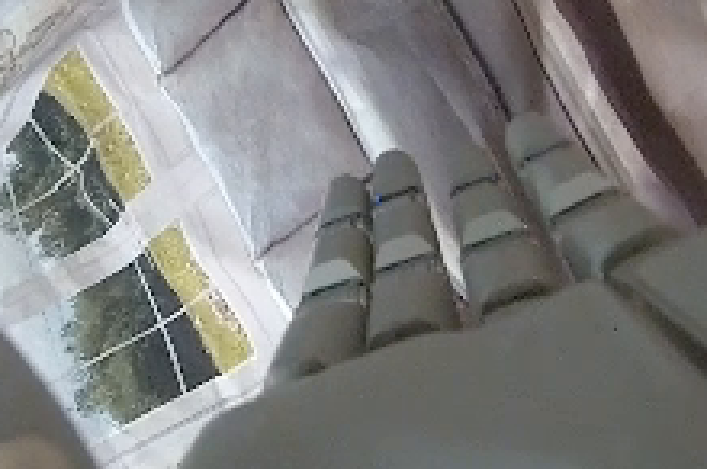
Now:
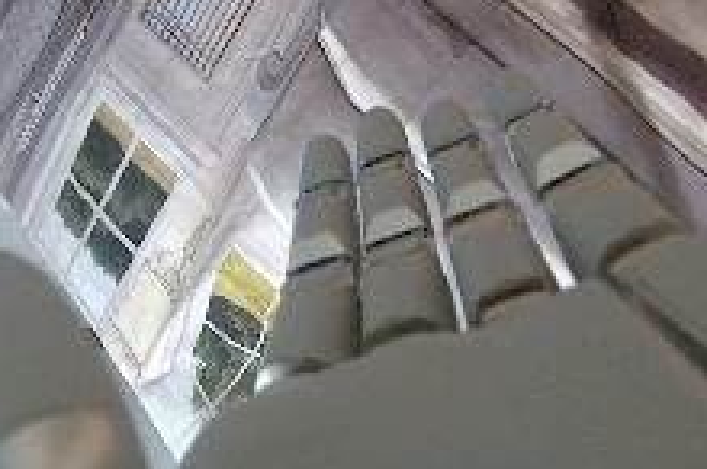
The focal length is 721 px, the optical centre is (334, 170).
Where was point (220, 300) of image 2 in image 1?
[50, 101]
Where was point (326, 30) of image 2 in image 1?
out of view
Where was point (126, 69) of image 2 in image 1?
out of view
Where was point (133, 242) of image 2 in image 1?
out of view
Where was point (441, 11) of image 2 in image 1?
out of view
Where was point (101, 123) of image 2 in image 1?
out of view
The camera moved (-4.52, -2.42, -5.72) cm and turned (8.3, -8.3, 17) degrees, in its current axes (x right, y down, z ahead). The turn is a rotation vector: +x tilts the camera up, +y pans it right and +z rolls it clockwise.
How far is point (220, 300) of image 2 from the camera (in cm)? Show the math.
Same point in image 1: (50, 101)
Lens distortion: small, but non-square pixels can throw off triangulation
Depth by eye ≈ 85.3 cm
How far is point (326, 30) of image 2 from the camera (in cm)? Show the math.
Same point in image 1: out of view, so can't triangulate
Depth by eye ≈ 78.1 cm
